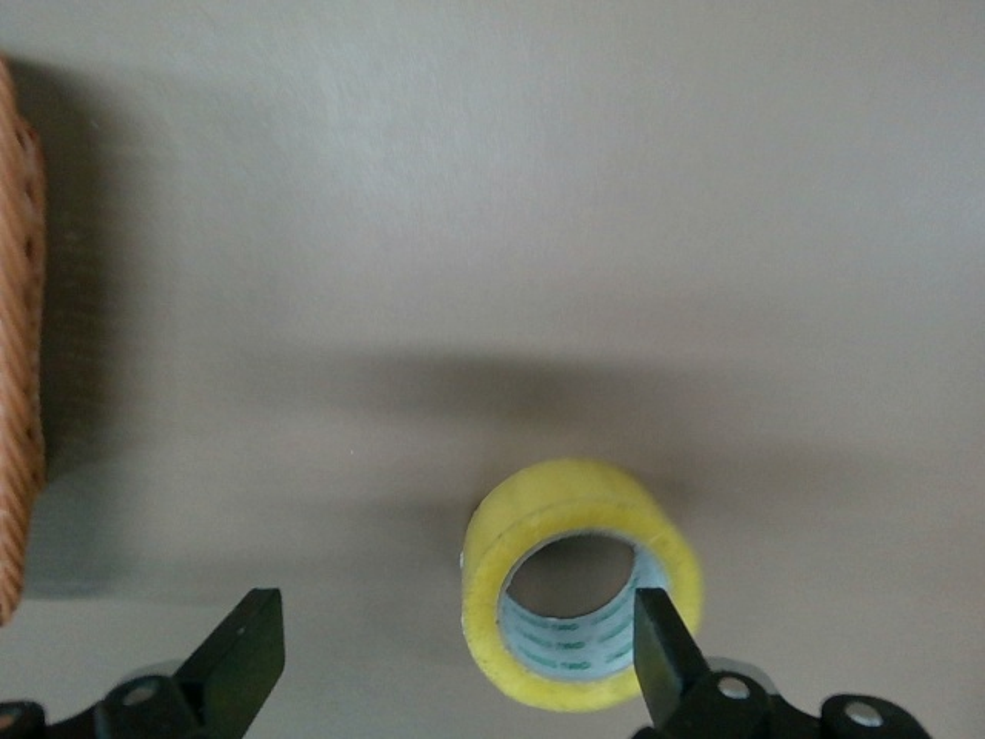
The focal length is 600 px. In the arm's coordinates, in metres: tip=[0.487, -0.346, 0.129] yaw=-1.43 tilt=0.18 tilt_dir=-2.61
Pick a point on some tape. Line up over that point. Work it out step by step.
Tape: at (551, 662)
Spot straight below the gripper: (457, 438)
Gap right in the picture ≈ 0.040 m
Gap up in the picture ≈ -0.101 m
Picture right, in the arm's axes = (cos(yaw), sin(yaw)) = (cos(-1.43), sin(-1.43)) = (0.140, -0.990)
Picture up, in the arm's axes = (-sin(yaw), cos(yaw)) = (0.990, 0.140)
Move = gap right × picture right + gap up × picture up = 0.040 × (0.140, -0.990) + (-0.101) × (0.990, 0.140) = (-0.094, -0.054) m
Target = tip + move = (0.487, -0.346) + (-0.094, -0.054) = (0.393, -0.400) m
Distance to move = √((-0.094)² + (-0.054)²) = 0.108 m
Lined up to begin with (within 0.02 m)? 0.108 ≥ 0.02, so no
